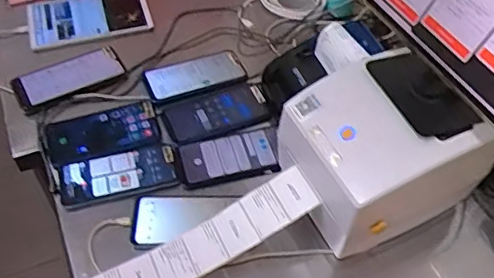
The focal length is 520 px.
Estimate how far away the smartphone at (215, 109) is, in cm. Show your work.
Opposite edges: (168, 132), (265, 104)
Real span across the line of sight ≈ 15.6 cm
Span in the image = √((265 − 168)² + (132 − 104)²) = 101 px
Distance from the camera = focal length × real span / span in the image = 520 × 15.6 / 101 = 80.3 cm
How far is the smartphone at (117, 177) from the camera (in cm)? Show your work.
Opposite edges: (58, 192), (172, 165)
Real span across the line of sight ≈ 16.4 cm
Span in the image = √((172 − 58)² + (192 − 165)²) = 117 px
Distance from the camera = focal length × real span / span in the image = 520 × 16.4 / 117 = 72.9 cm
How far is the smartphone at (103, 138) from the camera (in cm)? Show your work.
Opposite edges: (45, 148), (156, 121)
Real span across the line of sight ≈ 16.9 cm
Span in the image = √((156 − 45)² + (148 − 121)²) = 114 px
Distance from the camera = focal length × real span / span in the image = 520 × 16.9 / 114 = 77.1 cm
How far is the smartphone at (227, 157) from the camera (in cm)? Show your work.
Opposite edges: (176, 168), (276, 146)
Real span across the line of sight ≈ 14.9 cm
Span in the image = √((276 − 176)² + (168 − 146)²) = 102 px
Distance from the camera = focal length × real span / span in the image = 520 × 14.9 / 102 = 76.0 cm
